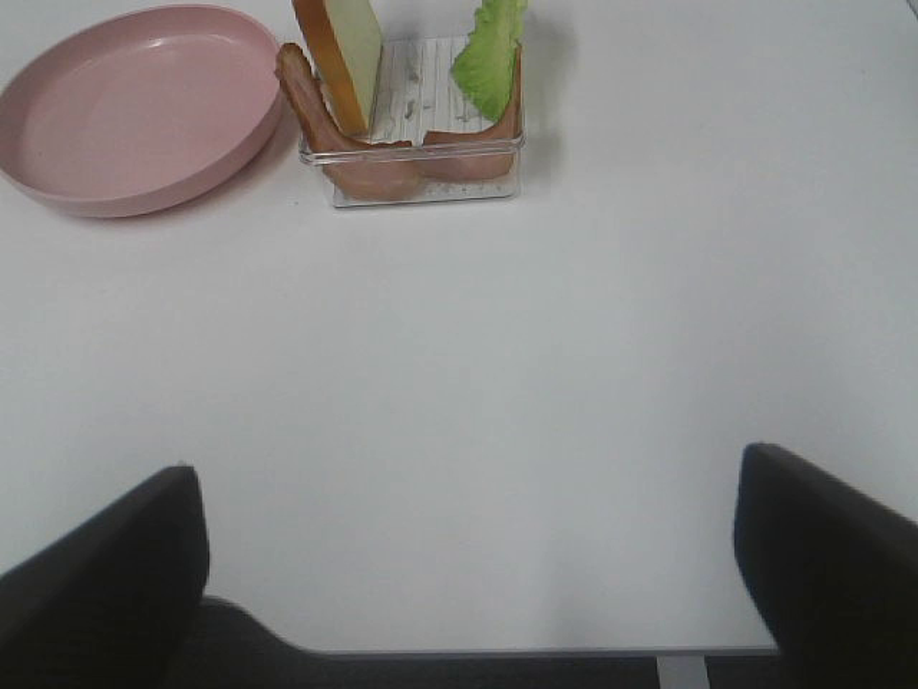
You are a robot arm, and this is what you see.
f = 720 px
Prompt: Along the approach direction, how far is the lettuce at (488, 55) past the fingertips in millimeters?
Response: Around 371 mm

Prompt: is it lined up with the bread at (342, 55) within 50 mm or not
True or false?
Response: False

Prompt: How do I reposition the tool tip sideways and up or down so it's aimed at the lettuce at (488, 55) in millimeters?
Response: 26 mm right and 65 mm up

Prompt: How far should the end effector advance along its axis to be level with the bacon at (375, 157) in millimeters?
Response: Around 319 mm

